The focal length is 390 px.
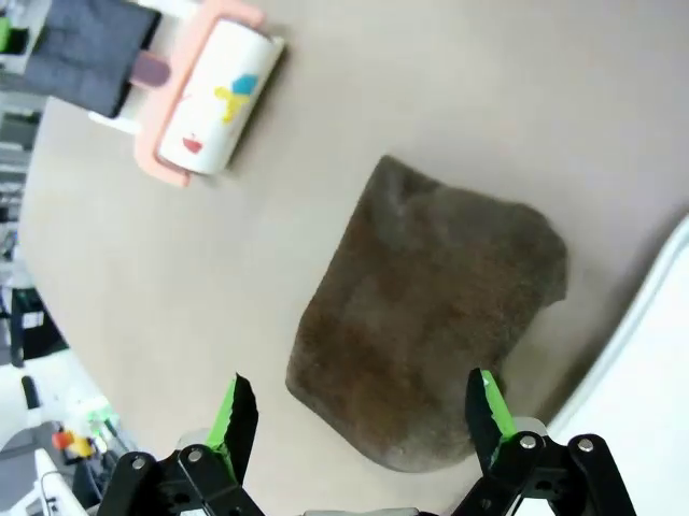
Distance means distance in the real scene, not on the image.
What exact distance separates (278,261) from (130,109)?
0.159m

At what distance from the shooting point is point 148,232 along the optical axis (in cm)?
34.2

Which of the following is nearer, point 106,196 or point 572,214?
point 572,214

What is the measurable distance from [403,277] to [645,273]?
13.8 cm

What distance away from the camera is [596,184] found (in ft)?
0.590

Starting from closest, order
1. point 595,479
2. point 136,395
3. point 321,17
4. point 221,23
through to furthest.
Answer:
point 595,479 < point 221,23 < point 321,17 < point 136,395

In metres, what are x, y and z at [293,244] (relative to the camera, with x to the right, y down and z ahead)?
(-0.035, -0.014, 0.267)

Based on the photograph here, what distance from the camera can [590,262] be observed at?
0.184m

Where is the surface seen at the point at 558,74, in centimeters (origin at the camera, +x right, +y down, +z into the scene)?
(12.2, -10.9, 18.3)

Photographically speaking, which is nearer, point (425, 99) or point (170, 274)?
point (425, 99)

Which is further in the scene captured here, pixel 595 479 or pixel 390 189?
pixel 390 189

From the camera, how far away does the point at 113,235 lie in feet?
1.220

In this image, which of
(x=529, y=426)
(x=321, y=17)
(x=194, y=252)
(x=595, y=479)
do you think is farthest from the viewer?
(x=194, y=252)

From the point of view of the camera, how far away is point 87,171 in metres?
0.402

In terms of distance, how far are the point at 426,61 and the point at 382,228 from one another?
0.110 meters

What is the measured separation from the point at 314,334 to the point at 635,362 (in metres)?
0.194

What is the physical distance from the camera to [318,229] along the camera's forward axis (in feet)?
0.845

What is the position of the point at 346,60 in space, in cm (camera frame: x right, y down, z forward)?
(0.1, -13.9, 24.2)

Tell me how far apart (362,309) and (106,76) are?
0.761ft

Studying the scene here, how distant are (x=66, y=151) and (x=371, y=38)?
45.8 centimetres

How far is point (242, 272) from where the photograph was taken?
28.8 cm

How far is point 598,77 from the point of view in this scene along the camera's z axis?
172mm

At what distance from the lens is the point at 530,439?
92mm
